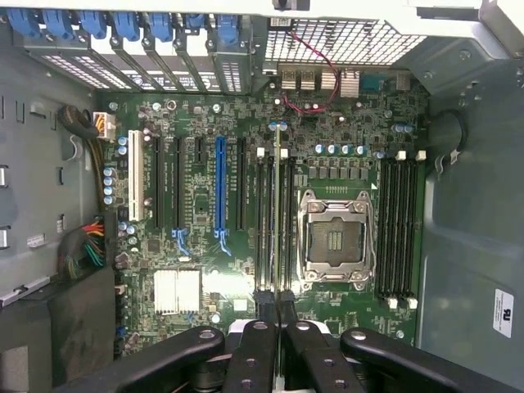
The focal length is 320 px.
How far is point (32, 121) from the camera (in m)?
0.224
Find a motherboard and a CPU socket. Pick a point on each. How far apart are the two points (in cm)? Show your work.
Motherboard: pixel (239, 196), depth ≈ 32.2 cm
CPU socket: pixel (336, 251), depth ≈ 32.8 cm
Gap across the image ≈ 11.3 cm
Depth gap = 32.8 - 32.2 = 0.6 cm
Distance = sqrt(gap across the image^2 + depth gap^2) = sqrt(11.3^2 + 0.6^2) = 11.3 cm
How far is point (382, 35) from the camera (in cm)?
22.3
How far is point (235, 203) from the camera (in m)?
0.324
